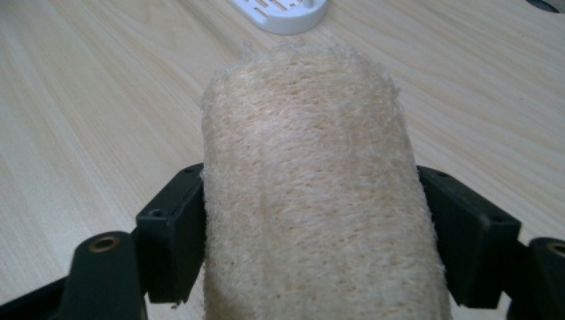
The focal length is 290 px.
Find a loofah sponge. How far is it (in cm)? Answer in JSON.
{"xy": [313, 194], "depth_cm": 6.5}
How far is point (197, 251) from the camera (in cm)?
7.8
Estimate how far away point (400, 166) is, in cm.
7.3
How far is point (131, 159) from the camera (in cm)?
18.0
